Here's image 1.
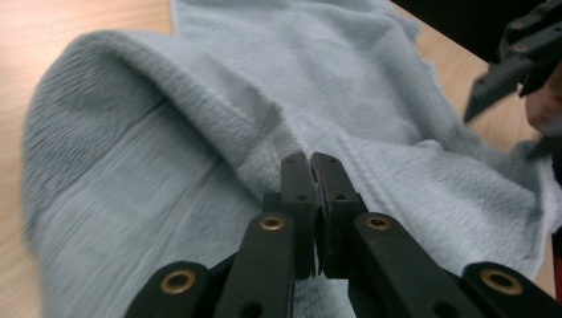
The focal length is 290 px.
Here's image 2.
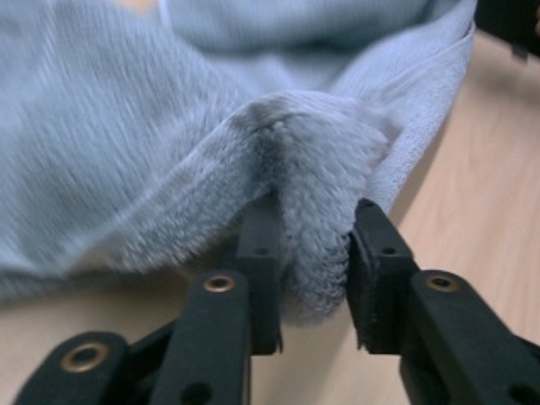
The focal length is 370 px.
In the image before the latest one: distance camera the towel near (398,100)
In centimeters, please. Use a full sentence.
The z-distance from the camera to the towel near (398,100) is 26.3 cm.
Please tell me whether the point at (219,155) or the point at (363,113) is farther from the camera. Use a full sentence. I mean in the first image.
Out of the point at (219,155) and the point at (363,113), the one further from the camera is the point at (363,113).
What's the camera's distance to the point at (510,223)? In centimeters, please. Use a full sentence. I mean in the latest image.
The distance from the camera to the point at (510,223) is 24.5 cm.
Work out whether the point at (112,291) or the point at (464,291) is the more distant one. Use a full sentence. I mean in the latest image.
Given the point at (112,291) and the point at (464,291), the farther one from the lens is the point at (112,291).
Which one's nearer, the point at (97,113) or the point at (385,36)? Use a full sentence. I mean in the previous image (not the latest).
Between the point at (97,113) and the point at (385,36), the one more in the foreground is the point at (97,113).
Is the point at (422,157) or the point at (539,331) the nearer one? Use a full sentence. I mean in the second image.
Looking at the point at (422,157) and the point at (539,331), the camera sits closer to the point at (539,331).
